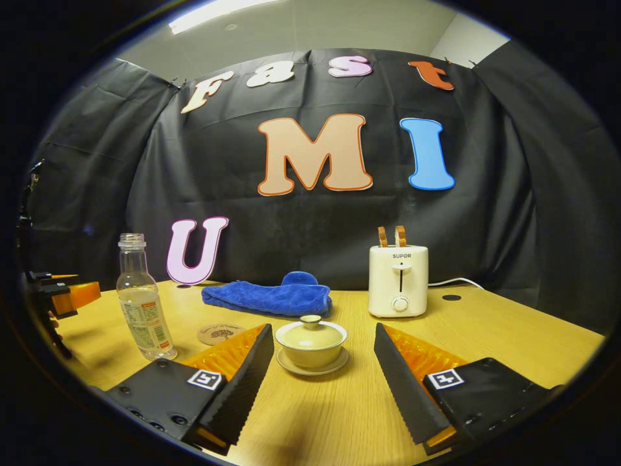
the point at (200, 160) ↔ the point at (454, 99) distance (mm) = 1148
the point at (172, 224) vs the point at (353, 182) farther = point at (172, 224)
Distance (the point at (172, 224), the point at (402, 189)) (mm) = 951
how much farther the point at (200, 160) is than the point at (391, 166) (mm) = 148
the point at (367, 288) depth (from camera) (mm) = 668
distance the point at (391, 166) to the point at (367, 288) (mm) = 480
